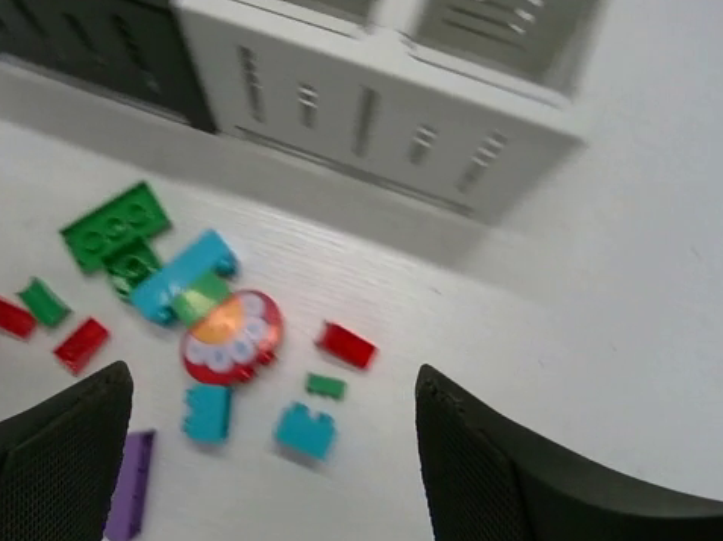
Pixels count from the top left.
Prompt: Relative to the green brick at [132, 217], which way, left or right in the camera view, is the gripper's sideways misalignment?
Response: right

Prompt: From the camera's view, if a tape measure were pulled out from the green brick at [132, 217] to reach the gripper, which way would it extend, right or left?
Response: right

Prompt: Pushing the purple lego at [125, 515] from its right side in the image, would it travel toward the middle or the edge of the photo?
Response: the edge

